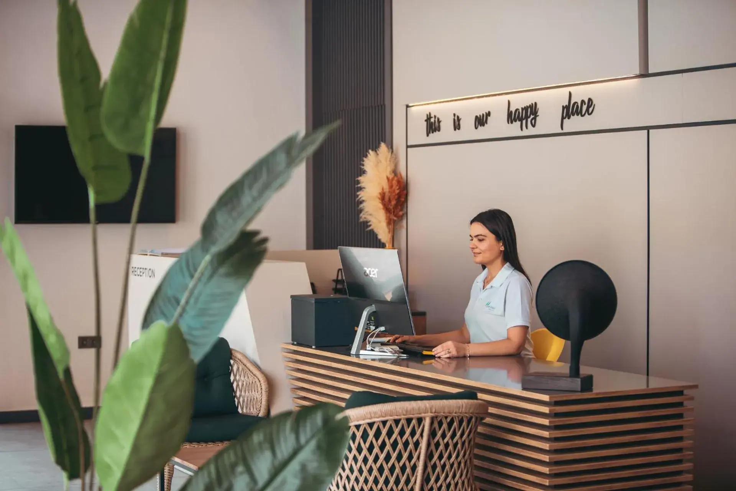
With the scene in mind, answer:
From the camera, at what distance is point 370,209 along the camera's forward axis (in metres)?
7.06

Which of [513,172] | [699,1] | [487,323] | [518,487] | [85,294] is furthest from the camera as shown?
[85,294]

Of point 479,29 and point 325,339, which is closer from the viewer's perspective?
point 325,339

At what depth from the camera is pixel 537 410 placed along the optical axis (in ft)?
10.3

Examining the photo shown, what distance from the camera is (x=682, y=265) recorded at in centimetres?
516

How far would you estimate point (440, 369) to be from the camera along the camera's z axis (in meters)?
3.67

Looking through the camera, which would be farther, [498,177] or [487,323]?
[498,177]

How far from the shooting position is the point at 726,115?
4934mm

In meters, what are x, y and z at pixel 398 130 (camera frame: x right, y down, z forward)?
(0.25, -0.94, 7.14)

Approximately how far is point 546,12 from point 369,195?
2003 mm

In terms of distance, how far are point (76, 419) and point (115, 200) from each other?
0.92 ft

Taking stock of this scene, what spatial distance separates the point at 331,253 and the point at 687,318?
109 inches

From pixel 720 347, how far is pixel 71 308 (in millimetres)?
5146

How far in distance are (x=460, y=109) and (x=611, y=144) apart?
4.69 ft

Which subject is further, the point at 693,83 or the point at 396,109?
the point at 396,109

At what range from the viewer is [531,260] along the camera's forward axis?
19.8ft

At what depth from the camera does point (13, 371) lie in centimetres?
731

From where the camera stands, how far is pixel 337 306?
4.57 metres

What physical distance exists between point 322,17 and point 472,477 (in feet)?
19.0

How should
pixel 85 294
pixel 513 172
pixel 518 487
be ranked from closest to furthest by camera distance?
1. pixel 518 487
2. pixel 513 172
3. pixel 85 294

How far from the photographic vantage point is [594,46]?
18.5 ft

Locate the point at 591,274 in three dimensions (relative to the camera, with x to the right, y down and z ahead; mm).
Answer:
(843, 111, 3301)

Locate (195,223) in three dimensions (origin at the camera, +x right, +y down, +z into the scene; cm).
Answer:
(-154, -20, 781)
